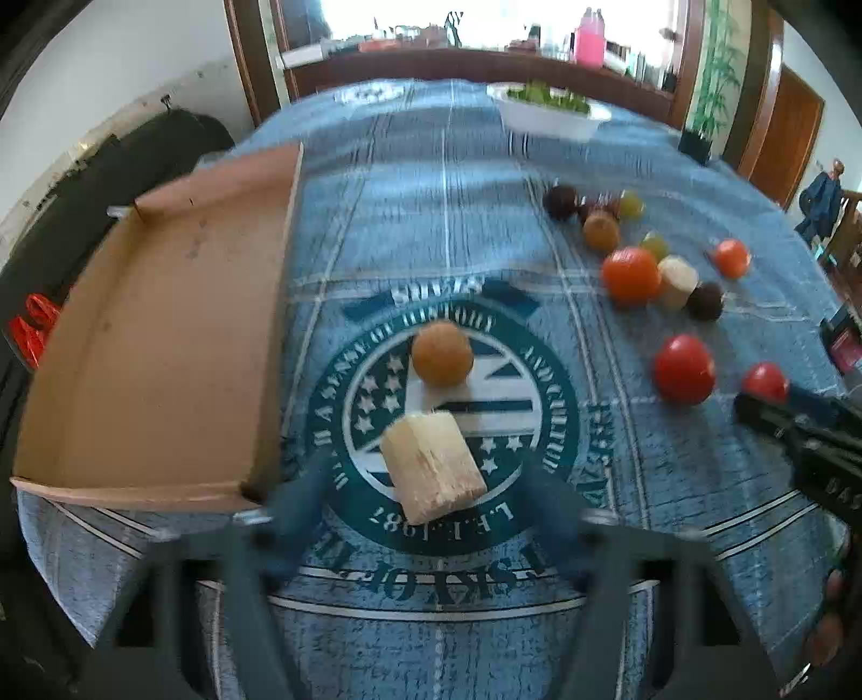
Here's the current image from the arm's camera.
Q1. If the hand sits mid-frame, which side of it, left or right, has more room to spare because of the shallow brown cardboard tray at [162, 323]?
A1. Right

Q2. To push the shallow brown cardboard tray at [162, 323] off the farther of the photo's left and right edges, which side of it do I poke, right or left?
A2. Left

